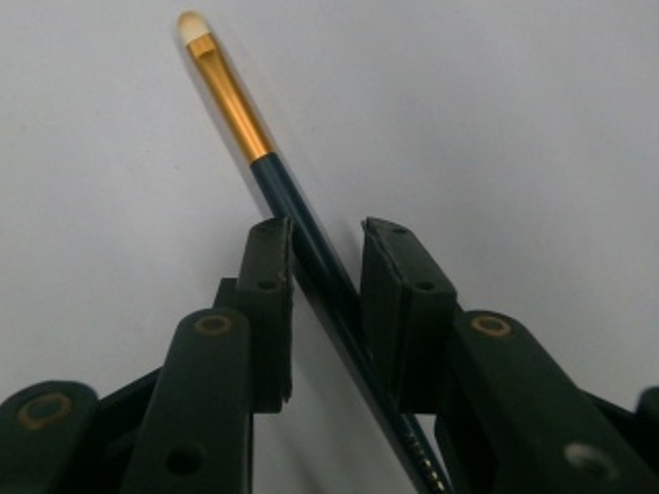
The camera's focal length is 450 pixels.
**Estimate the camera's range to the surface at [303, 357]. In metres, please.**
It's roughly 0.11 metres from the lens.

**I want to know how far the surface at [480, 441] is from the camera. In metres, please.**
I'd say 0.06 metres.

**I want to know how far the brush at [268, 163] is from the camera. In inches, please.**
Estimated at 4 inches.

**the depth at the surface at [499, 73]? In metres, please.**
The surface at [499, 73] sits about 0.12 metres away.

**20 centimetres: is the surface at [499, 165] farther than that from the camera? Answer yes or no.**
no

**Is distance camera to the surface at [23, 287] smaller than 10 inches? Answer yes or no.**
yes

